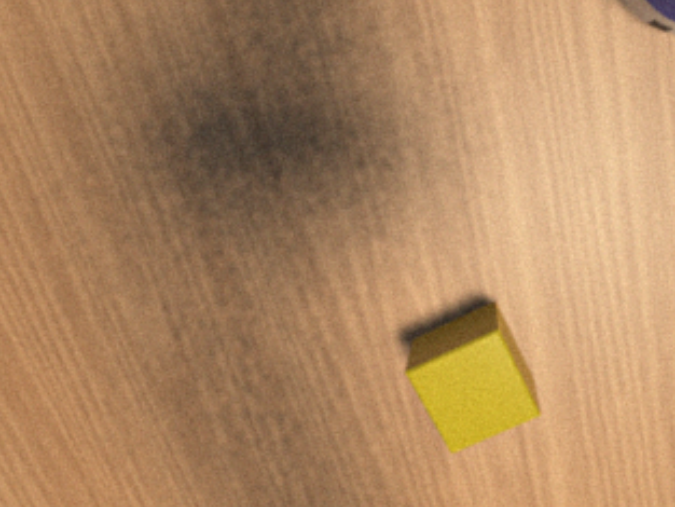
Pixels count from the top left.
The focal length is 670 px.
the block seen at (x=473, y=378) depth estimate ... 27.4 centimetres
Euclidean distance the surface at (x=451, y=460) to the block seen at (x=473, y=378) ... 7.9 centimetres
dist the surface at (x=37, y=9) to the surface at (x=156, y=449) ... 20.1 centimetres
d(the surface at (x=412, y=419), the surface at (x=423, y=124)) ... 14.1 centimetres
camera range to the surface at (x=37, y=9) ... 32.5 centimetres
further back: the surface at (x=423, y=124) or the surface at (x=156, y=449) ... The surface at (x=156, y=449)
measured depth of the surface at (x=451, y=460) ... 33.2 centimetres
